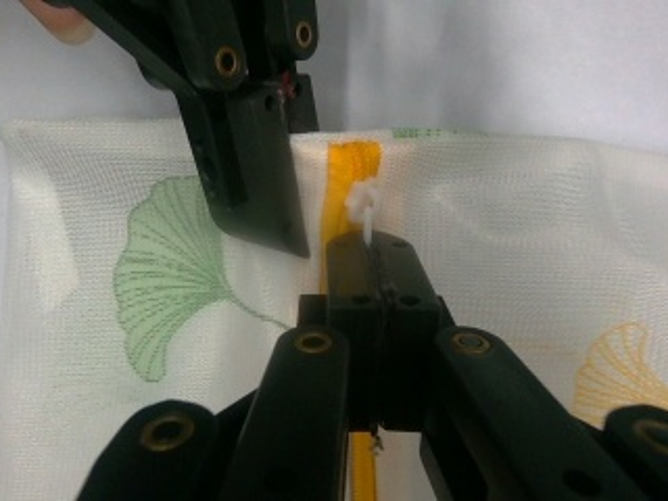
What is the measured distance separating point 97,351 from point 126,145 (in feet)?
0.19

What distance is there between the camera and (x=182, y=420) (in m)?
0.06

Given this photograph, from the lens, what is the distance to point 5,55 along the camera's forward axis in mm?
130

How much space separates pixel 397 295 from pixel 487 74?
0.11 metres

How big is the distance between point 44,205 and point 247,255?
59 millimetres

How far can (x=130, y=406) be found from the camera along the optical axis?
0.12 meters

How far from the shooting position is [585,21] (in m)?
0.16

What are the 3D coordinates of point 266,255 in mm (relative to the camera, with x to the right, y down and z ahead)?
(-19, 1, 128)

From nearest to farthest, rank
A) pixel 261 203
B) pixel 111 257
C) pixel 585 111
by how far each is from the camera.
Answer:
pixel 261 203, pixel 111 257, pixel 585 111

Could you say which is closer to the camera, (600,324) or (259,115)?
(259,115)

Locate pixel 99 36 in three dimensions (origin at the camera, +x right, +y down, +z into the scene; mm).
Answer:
(-72, -66, 136)

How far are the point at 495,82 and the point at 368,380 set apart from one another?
0.12 meters

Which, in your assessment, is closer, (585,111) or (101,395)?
(101,395)

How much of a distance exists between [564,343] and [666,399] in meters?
0.04

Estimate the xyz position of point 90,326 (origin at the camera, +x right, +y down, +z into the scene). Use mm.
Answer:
(-66, 21, 121)

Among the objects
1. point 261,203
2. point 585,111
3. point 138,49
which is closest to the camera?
point 138,49

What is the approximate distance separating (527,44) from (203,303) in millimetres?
137

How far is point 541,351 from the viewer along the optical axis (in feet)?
0.45

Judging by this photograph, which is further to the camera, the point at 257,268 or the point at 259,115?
the point at 257,268

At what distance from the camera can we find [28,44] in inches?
5.19

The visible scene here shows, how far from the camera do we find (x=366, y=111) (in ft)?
0.47

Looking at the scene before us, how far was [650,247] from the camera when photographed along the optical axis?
0.15 m

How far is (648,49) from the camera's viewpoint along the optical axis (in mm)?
163
